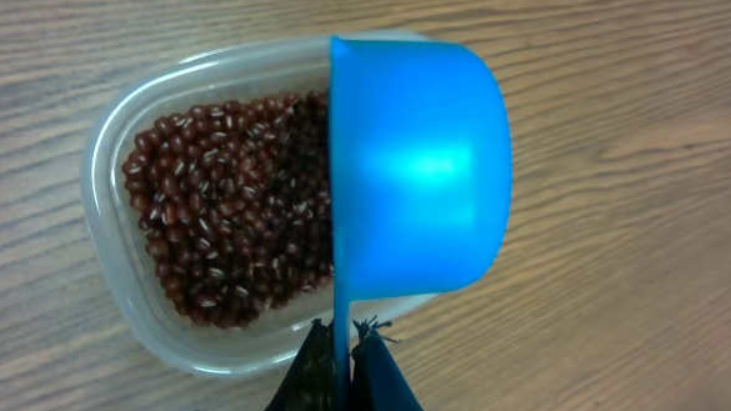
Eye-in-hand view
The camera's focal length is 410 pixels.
Depth-wise, how much farther is the point at <706, 291> than the point at <594, 63>? Report lengths in centimetres. Format: JSON
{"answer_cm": 6.3}
Estimate depth: the point at <425, 325>. Report lengths in centimetres. Format: JSON
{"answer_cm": 26.1}
Give me the range from the camera to the point at <707, 94>. Report lengths in centimetres. Format: JSON
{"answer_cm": 37.6}
